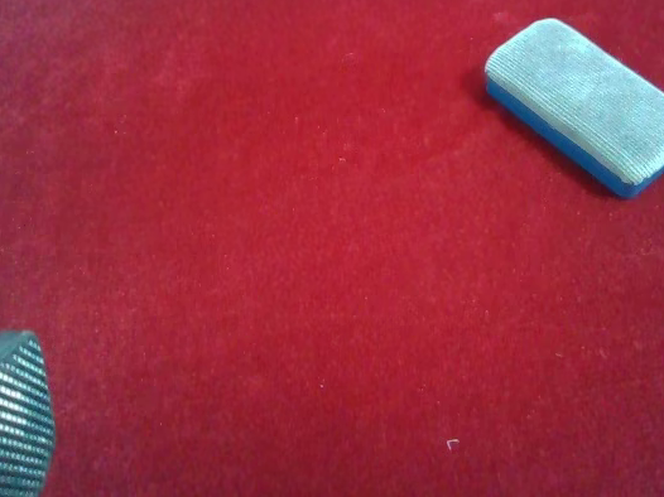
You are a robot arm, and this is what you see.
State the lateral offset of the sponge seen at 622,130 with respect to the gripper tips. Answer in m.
Right: 0.144 meters.
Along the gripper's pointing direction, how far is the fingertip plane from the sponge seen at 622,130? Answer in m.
0.277 meters.
